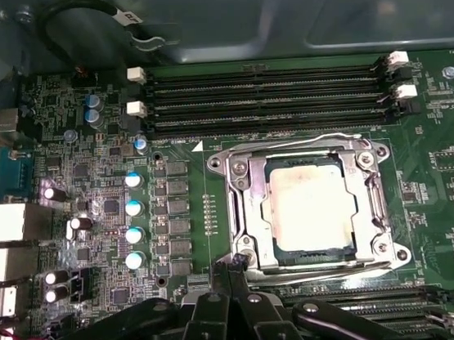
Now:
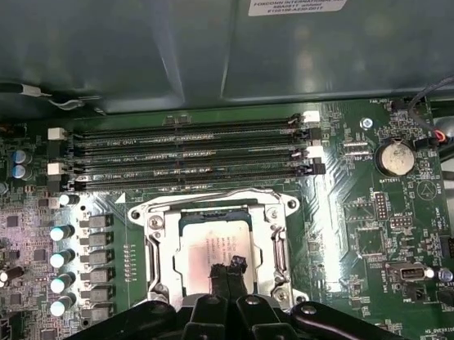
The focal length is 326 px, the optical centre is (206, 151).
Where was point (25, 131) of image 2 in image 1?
[96, 80]
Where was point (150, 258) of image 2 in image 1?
[233, 208]
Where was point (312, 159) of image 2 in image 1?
[403, 101]
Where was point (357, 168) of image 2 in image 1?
[445, 117]
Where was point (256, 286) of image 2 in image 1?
[354, 236]
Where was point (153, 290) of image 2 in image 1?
[238, 242]
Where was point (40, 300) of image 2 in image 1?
[110, 255]
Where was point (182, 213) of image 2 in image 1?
[267, 159]
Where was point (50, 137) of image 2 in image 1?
[130, 76]
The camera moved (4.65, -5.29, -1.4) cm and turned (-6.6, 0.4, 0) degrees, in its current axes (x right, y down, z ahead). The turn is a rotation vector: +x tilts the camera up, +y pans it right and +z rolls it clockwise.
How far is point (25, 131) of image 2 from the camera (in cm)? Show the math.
Match in image 1: (96, 80)
Lens distortion: small
Corrected for the turn = (96, 80) rotated by (6.6, -0.4, 0) degrees = (90, 39)
Parallax in y = 39 - 131 = -92 px
Pixels from centre = 39 - 151 = -112 px
Depth = (focal length * move down - pixels from centre * move ahead) / parallax = (326 * (-5.29) - (-112) * (-1.4)) / (-92) = (-1724.54 - 156.8) / (-92) = -1881.34 / (-92) = 20.4 cm
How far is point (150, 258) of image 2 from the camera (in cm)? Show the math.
Match in image 1: (233, 208)
Lens distortion: small
Corrected for the turn = (233, 208) rotated by (6.6, -0.4, 0) degrees = (230, 170)
Parallax in y = 170 - 258 = -88 px
Pixels from centre = 170 - 151 = 19 px
Depth = (focal length * move down - pixels from centre * move ahead) / parallax = (326 * (-5.29) - 19 * (-1.4)) / (-88) = (-1724.54 - (-26.6)) / (-88) = -1697.94 / (-88) = 19.3 cm
